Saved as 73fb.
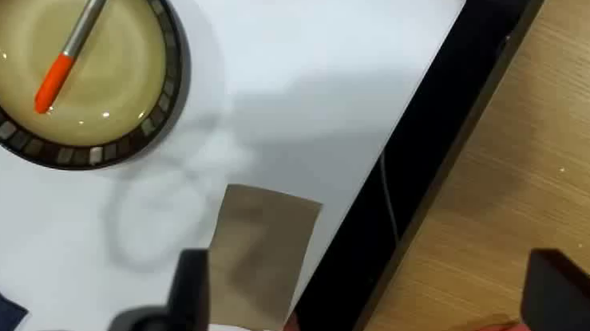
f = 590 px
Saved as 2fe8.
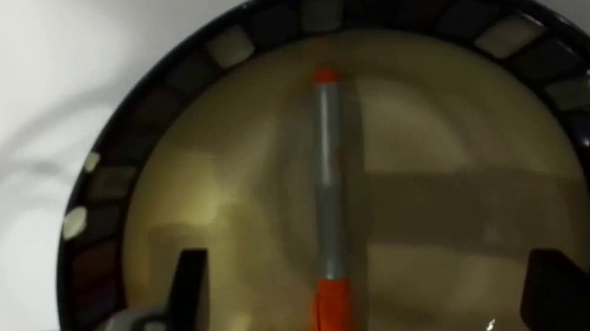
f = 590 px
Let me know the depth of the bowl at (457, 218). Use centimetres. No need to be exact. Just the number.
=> 23
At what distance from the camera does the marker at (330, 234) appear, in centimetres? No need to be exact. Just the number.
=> 23
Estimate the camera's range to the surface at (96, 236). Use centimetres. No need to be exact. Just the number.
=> 19
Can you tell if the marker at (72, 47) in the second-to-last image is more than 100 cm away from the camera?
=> no
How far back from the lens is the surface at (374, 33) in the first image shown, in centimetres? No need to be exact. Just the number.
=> 58
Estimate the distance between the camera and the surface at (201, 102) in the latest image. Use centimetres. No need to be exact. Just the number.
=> 20
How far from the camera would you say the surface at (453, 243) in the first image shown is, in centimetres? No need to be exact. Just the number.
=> 64
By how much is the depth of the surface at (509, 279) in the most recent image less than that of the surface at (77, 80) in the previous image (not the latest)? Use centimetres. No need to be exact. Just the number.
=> 31
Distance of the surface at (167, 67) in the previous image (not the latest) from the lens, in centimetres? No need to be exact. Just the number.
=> 52
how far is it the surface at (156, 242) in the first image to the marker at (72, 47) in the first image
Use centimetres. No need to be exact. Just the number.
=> 22
